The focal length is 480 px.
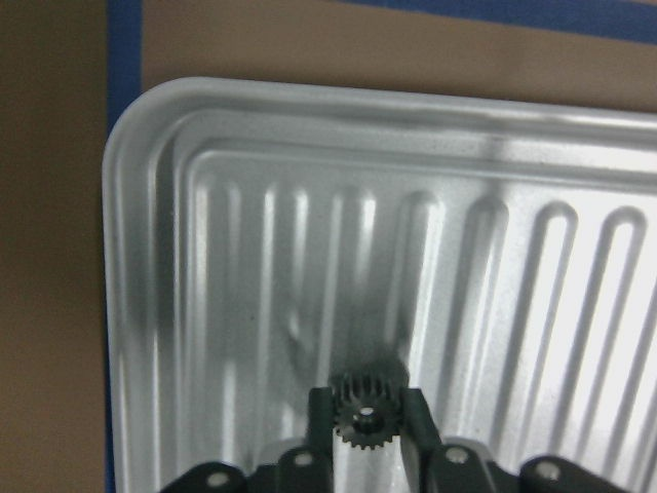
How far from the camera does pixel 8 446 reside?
17.1 centimetres

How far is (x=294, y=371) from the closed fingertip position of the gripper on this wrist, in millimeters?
29

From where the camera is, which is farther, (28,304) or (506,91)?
(28,304)

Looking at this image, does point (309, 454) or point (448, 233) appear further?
point (448, 233)

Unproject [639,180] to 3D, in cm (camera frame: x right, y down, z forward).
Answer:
(9.0, -1.9, 13.9)

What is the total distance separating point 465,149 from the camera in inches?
5.44

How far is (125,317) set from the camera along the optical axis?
0.501ft

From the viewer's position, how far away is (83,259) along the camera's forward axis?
0.15m

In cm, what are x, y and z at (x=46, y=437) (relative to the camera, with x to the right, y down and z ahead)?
(-10.1, 6.8, 17.0)

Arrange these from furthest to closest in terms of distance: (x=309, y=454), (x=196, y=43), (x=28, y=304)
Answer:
1. (x=28, y=304)
2. (x=196, y=43)
3. (x=309, y=454)

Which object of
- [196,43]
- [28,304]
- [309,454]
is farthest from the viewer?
[28,304]

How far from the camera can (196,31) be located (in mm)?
134

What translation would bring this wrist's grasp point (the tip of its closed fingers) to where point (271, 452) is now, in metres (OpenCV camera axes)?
(-0.032, 0.014, 0.006)

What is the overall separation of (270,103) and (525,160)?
0.07 meters

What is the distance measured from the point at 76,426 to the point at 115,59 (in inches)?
4.91

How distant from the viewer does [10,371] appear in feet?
0.54

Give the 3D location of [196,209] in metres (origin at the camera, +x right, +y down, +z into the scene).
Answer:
(-0.040, -0.011, 0.144)

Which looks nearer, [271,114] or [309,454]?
[309,454]

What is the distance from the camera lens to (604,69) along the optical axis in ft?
0.44

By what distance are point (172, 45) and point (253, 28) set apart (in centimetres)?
2.3

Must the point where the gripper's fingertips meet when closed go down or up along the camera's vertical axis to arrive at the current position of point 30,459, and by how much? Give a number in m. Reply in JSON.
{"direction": "down", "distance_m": 0.020}

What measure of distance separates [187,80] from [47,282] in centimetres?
8.3

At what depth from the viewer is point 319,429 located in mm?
126

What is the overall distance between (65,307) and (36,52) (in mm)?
78

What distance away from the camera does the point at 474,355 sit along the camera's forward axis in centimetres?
15.4

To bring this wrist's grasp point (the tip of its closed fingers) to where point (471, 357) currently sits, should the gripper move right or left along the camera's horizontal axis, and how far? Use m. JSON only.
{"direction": "right", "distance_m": 0.034}

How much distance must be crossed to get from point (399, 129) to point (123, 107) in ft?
0.27
